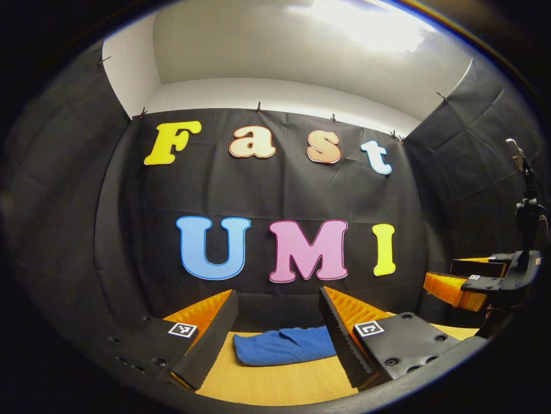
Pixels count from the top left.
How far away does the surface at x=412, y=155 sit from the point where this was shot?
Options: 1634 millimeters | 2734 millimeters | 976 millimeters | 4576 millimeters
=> 976 millimeters
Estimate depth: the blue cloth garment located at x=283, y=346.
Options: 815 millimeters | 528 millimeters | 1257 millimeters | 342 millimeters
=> 528 millimeters
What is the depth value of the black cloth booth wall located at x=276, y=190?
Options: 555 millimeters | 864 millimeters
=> 864 millimeters
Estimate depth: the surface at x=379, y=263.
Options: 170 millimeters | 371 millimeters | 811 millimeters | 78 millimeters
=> 811 millimeters
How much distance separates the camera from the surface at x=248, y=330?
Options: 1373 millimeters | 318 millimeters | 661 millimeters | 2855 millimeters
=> 661 millimeters
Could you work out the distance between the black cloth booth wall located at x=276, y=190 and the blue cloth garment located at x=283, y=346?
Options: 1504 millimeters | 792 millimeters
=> 792 millimeters
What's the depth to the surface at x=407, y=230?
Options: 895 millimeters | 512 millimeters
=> 895 millimeters
